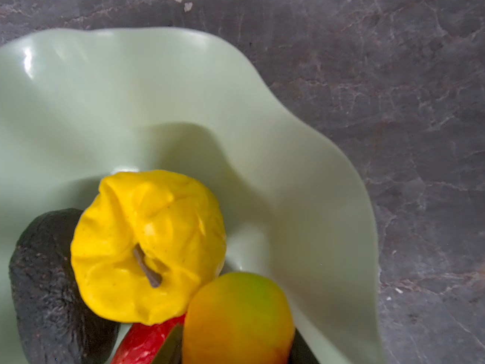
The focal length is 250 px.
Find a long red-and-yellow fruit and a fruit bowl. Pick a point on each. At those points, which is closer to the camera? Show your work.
Long red-and-yellow fruit: at (240, 329), depth ≈ 7.3 cm
Fruit bowl: at (74, 106), depth ≈ 11.7 cm
Depths: 7.3 < 11.7
Closer to the camera: long red-and-yellow fruit
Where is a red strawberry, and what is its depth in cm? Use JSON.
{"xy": [140, 345], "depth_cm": 12.5}
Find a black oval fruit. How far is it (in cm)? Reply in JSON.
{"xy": [69, 338], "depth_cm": 12.4}
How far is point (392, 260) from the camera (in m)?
0.15
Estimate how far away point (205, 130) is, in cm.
11.8
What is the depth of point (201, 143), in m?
0.12
